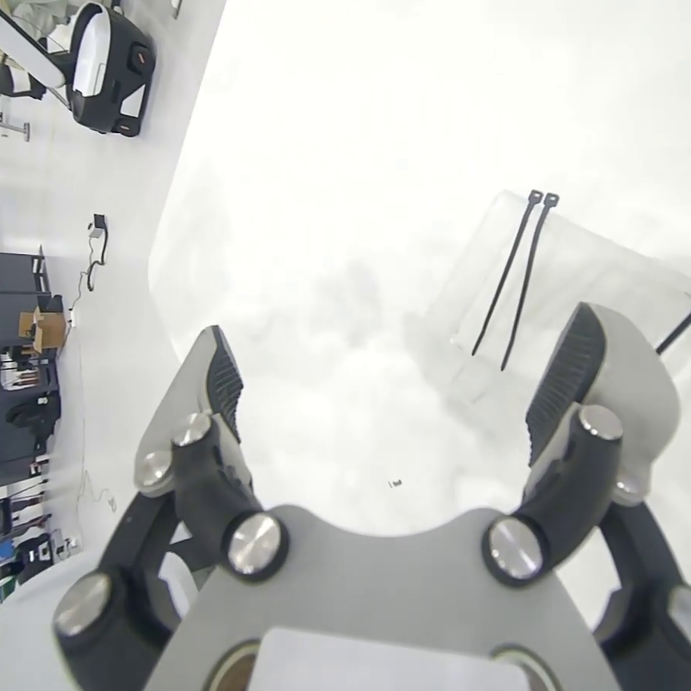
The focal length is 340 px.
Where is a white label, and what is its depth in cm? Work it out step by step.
Location: (313, 682)
Edge pixels: (251, 681), (526, 681)
Size in pixels = 526 - 251 = 275 px
Real size ~ 3.7 cm
Distance = focal length * real size / size in pixels = 340 * 3.7 / 275 = 4.6 cm
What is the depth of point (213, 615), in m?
0.053
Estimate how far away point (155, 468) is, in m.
0.078
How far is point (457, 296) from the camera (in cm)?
20.8
